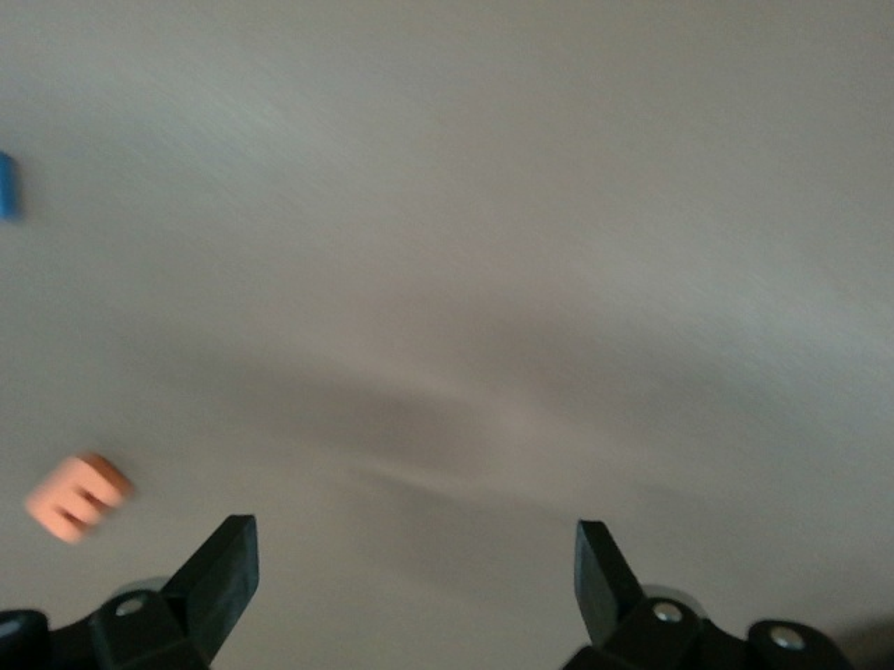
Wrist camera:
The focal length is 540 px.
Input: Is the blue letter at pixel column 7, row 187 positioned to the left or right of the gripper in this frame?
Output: left
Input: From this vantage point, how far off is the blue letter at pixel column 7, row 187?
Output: approximately 7.6 in
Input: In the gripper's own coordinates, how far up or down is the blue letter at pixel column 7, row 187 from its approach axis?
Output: up 4.5 in
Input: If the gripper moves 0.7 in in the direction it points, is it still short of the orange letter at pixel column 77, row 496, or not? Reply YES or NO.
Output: YES
